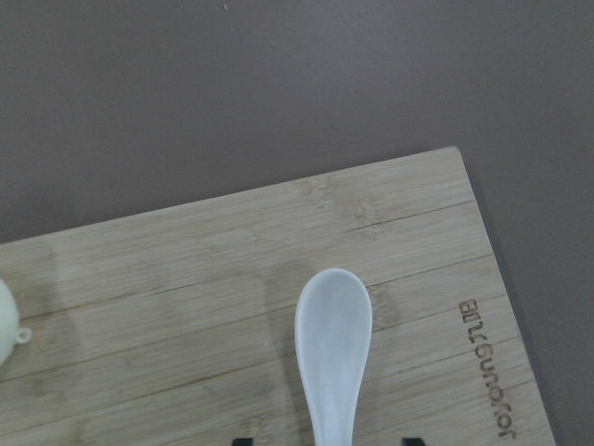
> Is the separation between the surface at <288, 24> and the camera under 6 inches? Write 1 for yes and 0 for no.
0
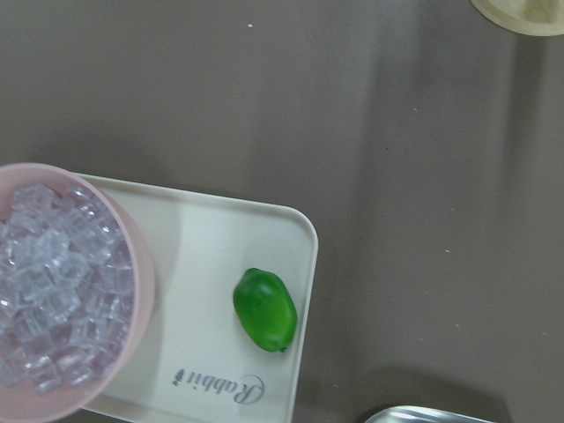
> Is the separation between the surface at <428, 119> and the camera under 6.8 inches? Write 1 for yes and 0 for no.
0
